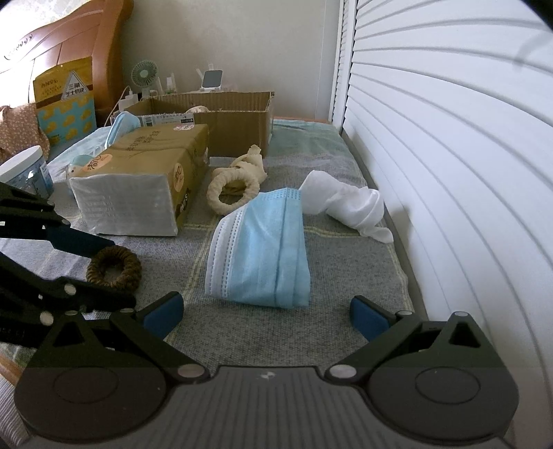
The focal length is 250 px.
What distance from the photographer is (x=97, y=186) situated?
0.552 ft

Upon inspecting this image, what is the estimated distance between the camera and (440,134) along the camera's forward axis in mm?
150

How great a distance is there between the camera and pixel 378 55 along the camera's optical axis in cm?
26.6

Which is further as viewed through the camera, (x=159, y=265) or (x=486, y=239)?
(x=159, y=265)

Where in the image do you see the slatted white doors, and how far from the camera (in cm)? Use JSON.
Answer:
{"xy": [449, 137], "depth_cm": 13.8}

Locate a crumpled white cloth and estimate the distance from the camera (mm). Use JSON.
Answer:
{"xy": [346, 203], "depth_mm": 199}

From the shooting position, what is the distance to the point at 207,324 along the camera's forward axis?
0.143m

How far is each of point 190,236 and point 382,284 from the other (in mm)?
153

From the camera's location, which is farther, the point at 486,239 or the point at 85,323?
the point at 486,239

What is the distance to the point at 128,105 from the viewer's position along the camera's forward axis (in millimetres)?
777

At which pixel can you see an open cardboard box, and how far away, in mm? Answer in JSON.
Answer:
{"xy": [235, 120], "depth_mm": 287}

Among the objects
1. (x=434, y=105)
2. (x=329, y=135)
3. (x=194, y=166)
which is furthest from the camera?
(x=329, y=135)

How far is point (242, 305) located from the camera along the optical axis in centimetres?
15.3

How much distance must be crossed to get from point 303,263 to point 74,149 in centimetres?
53.3

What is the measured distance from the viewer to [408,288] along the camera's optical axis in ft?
0.566

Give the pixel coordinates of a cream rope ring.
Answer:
(233, 191)

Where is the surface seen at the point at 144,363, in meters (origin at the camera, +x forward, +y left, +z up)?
(0.055, 0.032, -0.032)

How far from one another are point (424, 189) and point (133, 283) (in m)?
0.228

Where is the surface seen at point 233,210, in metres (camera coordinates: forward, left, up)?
(0.217, 0.030, 0.024)

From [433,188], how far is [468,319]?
127mm

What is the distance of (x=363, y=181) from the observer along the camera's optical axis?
0.283 meters

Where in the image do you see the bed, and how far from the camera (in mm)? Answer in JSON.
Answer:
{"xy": [346, 276], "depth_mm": 174}
